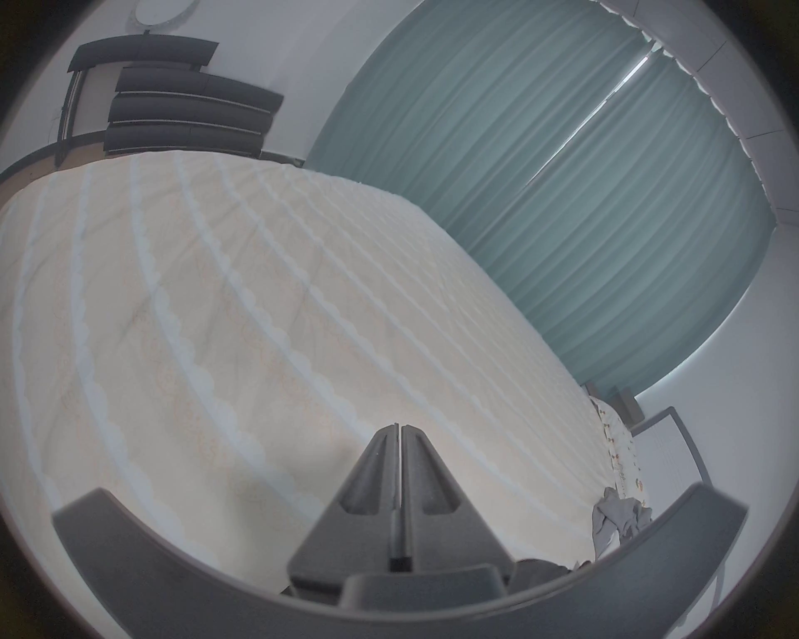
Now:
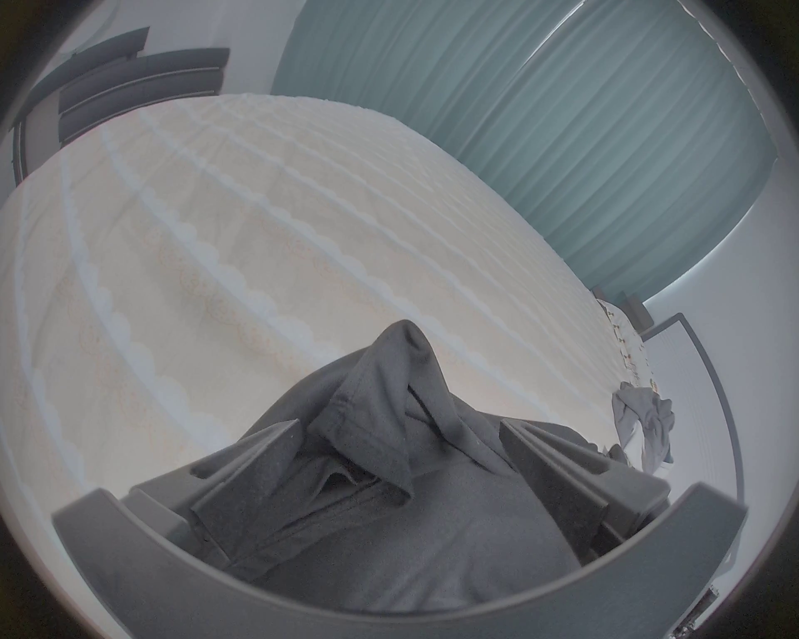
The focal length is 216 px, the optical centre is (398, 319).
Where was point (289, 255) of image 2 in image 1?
[307, 422]
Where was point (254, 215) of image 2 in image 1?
[274, 363]
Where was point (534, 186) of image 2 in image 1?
[539, 283]
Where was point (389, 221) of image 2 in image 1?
[404, 364]
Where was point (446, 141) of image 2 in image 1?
[461, 232]
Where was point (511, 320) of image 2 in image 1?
[503, 462]
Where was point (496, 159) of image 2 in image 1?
[506, 255]
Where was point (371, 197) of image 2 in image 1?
[390, 331]
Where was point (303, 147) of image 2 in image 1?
[330, 255]
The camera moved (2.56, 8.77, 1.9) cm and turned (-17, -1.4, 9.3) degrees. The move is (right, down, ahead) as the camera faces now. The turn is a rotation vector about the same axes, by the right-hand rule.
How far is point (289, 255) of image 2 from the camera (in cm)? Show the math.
In image 1: (307, 422)
Lens distortion: too large to triangulate
Estimated depth ≈ 14.4 cm
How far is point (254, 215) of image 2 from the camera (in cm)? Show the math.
In image 1: (274, 363)
Lens distortion: too large to triangulate
Estimated depth ≈ 14.6 cm
